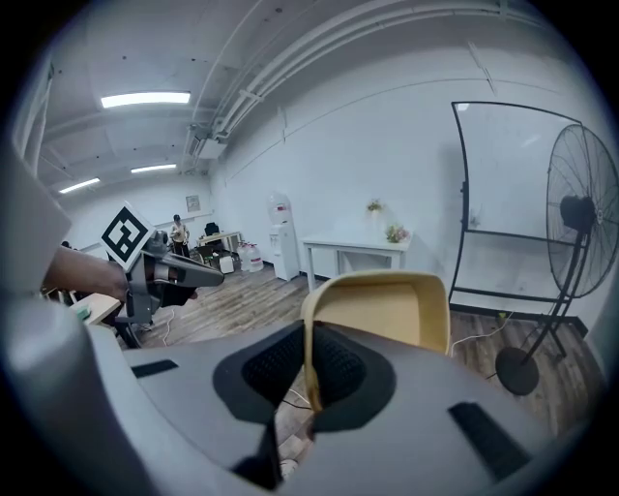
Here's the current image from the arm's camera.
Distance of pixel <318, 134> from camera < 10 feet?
Yes.
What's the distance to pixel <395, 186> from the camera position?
About 3.9 feet.
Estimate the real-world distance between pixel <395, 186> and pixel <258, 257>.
About 8.4 feet.
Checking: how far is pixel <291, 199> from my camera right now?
About 6.8 feet.
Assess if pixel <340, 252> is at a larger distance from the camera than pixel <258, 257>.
No.
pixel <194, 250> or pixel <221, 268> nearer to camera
Pixel <221, 268>.
